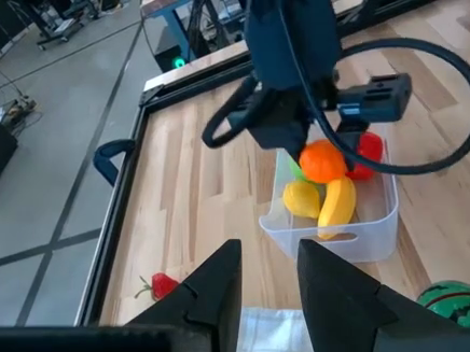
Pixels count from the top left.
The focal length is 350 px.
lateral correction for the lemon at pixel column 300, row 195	right
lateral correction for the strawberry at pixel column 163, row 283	left
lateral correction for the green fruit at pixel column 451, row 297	right
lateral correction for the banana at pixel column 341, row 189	right
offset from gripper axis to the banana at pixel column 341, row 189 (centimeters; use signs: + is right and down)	(9.8, 7.1)
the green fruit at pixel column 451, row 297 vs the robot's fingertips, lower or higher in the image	lower
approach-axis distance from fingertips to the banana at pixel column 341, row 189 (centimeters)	27.5
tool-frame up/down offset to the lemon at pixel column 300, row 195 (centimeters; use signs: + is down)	8.3
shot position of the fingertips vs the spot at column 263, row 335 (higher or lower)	higher
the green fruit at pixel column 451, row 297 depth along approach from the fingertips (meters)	0.132
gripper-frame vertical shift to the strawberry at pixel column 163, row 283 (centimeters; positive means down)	20.0
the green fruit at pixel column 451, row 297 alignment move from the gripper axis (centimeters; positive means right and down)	(15.1, 11.1)
